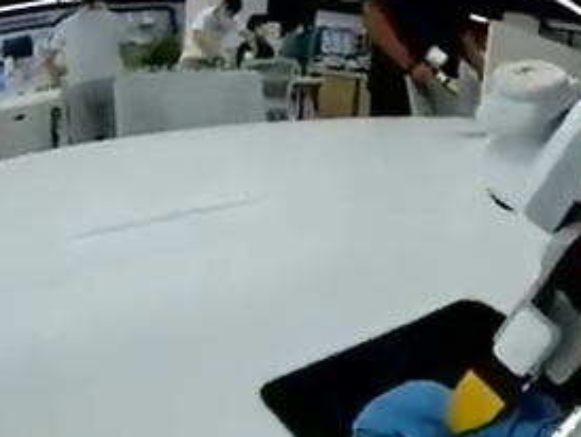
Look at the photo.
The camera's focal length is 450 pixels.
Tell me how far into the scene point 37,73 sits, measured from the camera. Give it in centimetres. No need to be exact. 388 centimetres
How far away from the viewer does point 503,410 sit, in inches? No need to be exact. 8 inches
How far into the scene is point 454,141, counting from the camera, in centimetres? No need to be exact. 125 centimetres
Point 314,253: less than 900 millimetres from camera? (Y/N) Y
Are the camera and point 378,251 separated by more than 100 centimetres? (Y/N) N
